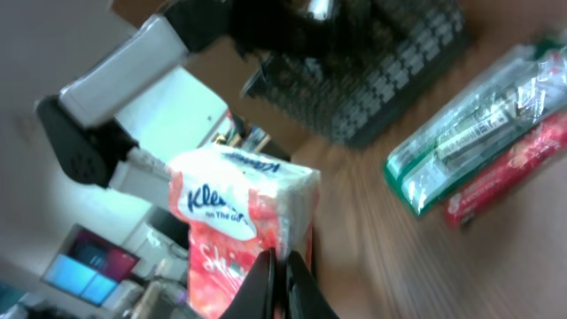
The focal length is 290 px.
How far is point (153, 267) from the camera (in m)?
1.448
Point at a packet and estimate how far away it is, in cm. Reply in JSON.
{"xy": [544, 142], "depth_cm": 30.3}
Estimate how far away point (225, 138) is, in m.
2.529
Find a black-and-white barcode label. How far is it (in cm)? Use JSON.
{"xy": [447, 147], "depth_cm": 36.8}
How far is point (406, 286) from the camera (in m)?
0.341
